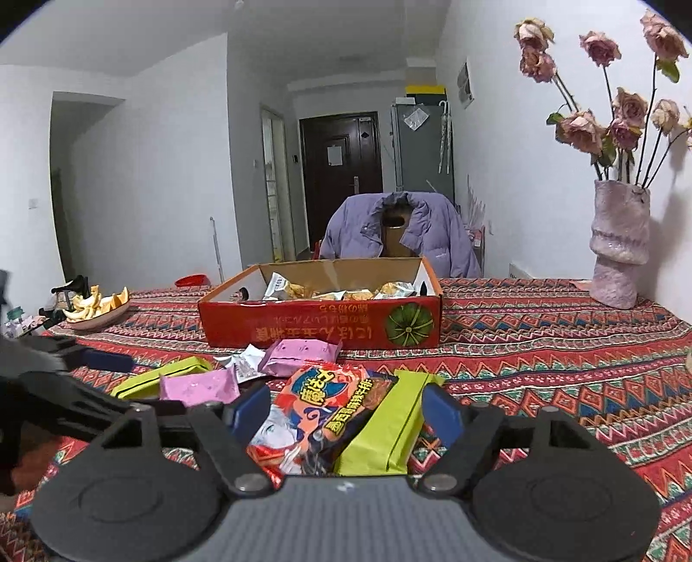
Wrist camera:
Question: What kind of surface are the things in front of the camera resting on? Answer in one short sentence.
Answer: They are on a table covered with a colourful patterned cloth.

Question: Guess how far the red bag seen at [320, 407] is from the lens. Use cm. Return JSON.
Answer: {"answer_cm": 27}

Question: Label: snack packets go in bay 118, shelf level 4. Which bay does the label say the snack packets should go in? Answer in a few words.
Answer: Bay 118

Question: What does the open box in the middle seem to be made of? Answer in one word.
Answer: Cardboard

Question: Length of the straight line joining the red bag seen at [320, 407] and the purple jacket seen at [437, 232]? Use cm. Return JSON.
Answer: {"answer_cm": 105}

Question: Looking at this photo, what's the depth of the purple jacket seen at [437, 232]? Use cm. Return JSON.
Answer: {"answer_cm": 117}

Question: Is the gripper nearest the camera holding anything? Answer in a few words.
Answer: No, it looks open and empty

